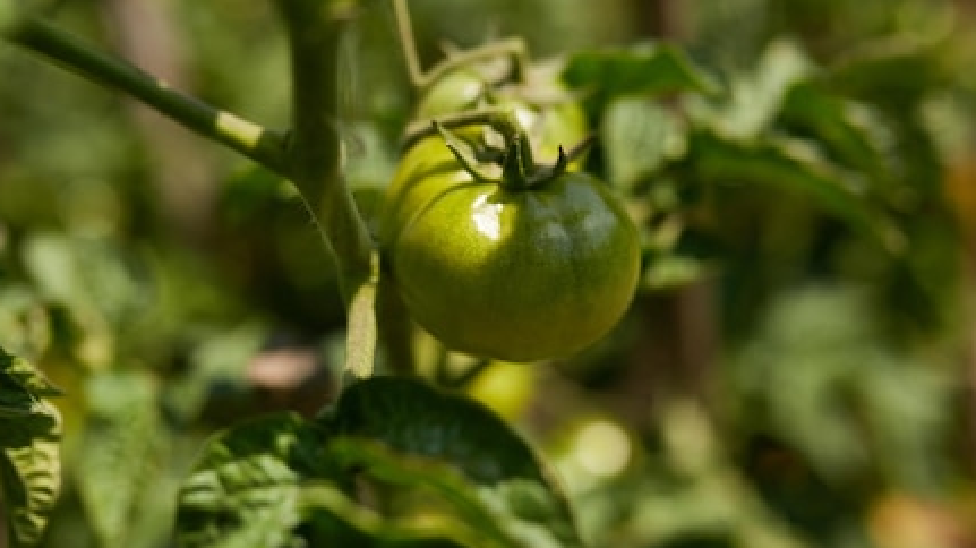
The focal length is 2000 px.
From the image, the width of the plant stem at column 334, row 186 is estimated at 1.0cm.
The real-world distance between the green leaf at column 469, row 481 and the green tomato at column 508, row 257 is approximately 4.4cm.
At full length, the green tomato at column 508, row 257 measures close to 5.1cm.
